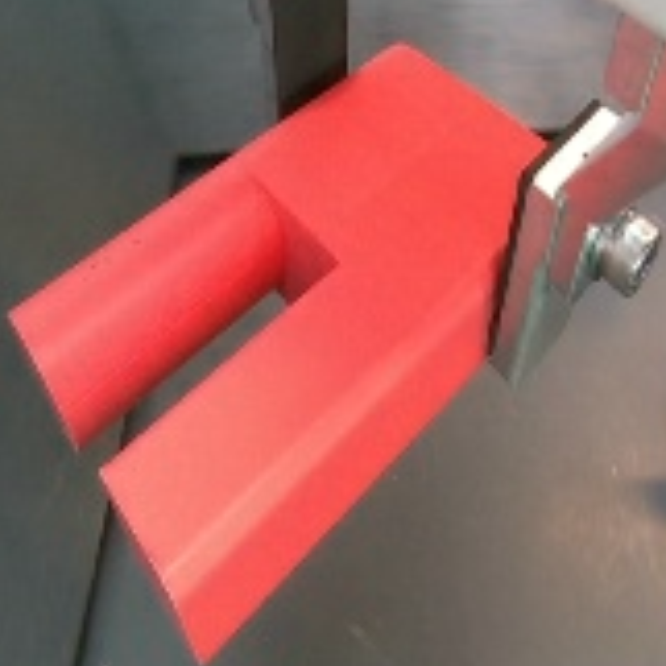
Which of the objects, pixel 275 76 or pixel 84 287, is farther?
pixel 275 76

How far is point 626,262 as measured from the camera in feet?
0.38

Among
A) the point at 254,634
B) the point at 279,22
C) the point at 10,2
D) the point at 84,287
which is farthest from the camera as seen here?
the point at 10,2

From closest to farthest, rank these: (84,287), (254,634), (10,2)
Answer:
(84,287), (254,634), (10,2)

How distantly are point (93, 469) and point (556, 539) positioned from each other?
0.527ft

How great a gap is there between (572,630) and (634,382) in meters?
0.08

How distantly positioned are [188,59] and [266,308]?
10.4 cm

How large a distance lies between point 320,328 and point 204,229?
35mm

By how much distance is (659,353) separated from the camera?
0.813 feet

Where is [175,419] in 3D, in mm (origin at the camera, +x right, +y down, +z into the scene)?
(-27, 11, 115)

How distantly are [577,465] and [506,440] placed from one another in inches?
1.01

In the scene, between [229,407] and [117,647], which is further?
[117,647]

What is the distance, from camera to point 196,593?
0.10 metres

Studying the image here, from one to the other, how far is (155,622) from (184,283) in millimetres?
111

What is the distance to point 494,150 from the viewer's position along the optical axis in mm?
150

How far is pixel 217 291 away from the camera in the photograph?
14.4cm

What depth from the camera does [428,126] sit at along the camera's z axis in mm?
156

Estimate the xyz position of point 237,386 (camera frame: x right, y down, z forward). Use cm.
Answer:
(-1.7, 0.7, 11.9)

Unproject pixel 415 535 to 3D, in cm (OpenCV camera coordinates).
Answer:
(2.8, 5.2, 22.0)

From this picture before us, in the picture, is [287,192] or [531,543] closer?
[287,192]

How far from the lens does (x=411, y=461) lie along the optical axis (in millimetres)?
230

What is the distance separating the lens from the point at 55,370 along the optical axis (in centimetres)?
12.7

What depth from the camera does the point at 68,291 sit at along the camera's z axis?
0.13 m
